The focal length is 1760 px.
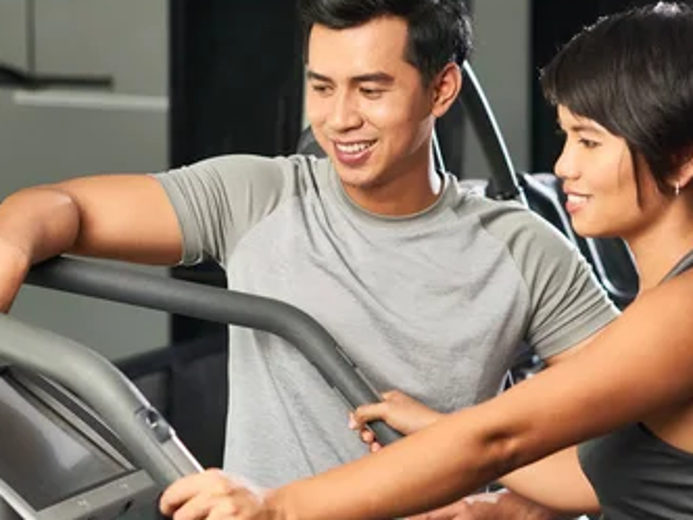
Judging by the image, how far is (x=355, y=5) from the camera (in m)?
1.79

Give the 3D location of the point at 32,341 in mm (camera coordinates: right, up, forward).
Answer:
(-259, -67, 1456)

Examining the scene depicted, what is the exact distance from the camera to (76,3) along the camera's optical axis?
1114 centimetres

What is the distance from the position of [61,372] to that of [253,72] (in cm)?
276

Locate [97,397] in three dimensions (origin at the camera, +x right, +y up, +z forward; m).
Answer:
(-0.20, -0.11, 1.43)

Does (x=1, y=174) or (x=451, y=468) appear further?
(x=1, y=174)

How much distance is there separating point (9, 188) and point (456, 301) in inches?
384

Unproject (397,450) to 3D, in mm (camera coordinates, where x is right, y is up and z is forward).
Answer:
(42, -155, 1439)

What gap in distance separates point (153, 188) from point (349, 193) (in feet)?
0.67

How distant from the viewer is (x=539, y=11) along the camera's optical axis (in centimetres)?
989

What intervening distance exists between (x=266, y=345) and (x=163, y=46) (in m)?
9.41

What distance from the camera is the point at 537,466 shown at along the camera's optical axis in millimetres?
1783

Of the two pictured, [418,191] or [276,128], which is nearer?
[418,191]

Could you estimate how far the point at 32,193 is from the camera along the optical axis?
1.74 metres

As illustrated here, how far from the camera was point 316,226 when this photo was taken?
1.84 metres

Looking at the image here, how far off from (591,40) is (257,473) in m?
0.54

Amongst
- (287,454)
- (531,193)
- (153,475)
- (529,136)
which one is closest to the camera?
(153,475)

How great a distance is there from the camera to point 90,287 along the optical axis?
5.71 ft

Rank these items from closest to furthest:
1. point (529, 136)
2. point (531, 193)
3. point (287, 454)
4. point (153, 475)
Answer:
point (153, 475) < point (287, 454) < point (531, 193) < point (529, 136)

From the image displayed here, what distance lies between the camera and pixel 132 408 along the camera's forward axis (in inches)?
56.4

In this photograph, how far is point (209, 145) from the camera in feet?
13.7

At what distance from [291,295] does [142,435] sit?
1.36ft
